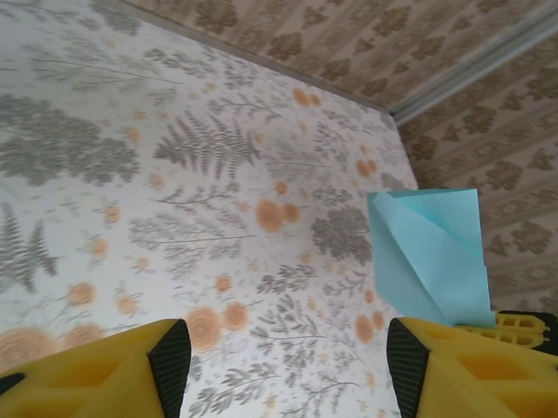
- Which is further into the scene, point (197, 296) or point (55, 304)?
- point (197, 296)
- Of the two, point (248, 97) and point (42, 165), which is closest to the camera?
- point (42, 165)
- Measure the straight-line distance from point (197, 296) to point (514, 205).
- about 0.692 m
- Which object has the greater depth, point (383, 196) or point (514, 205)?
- point (514, 205)
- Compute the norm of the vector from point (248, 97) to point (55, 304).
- about 0.377 m
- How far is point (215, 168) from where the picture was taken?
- about 0.430 m
